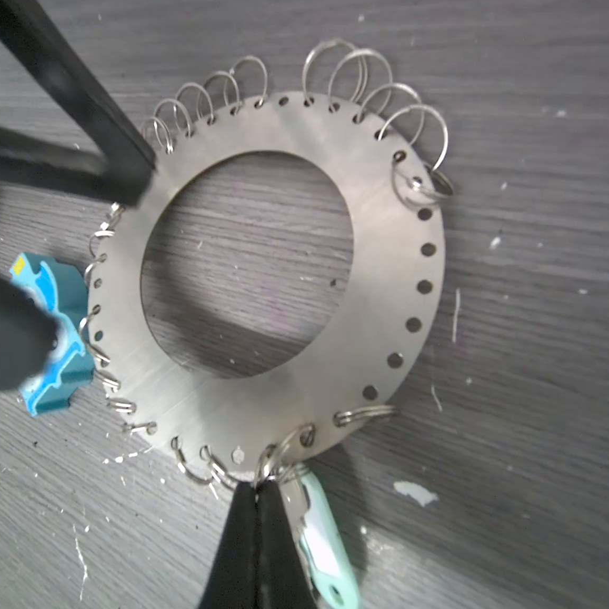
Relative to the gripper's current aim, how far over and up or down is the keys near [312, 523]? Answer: 1.9 cm right, 2.4 cm down
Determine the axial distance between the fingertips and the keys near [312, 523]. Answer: 0.8 cm
